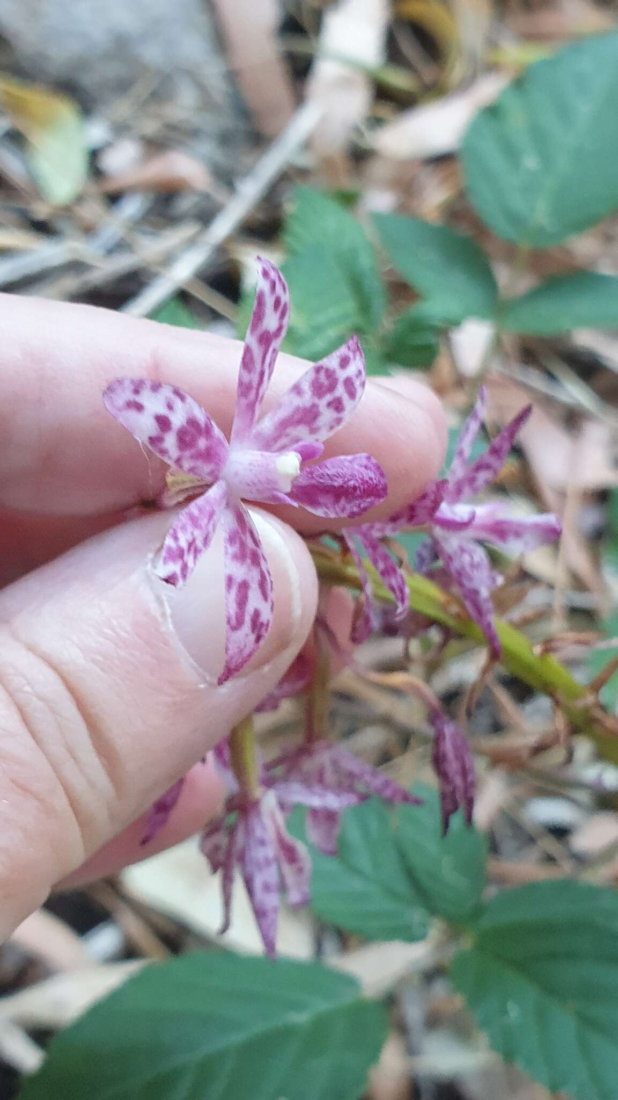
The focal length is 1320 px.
(1) length the spotted orchid flower seen at <252, 461> please
Answer in cm. Just the number.
Solution: 4.1
(2) will need to grip the serrated leaf seen at <397, 870>, how wide is it
Answer in cm. Just the number.
Solution: 2.7
(3) Quick check: width of the spotted orchid flower seen at <252, 461>? Answer in cm. Just the number.
Solution: 2.9
(4) what depth is the spotted orchid flower seen at <252, 461> at
Answer in cm. Just the number.
Solution: 13.4
(5) To grasp the pale dry stick seen at <228, 214>, what opening width is needed? Answer in cm. Just the number.
Solution: 0.5
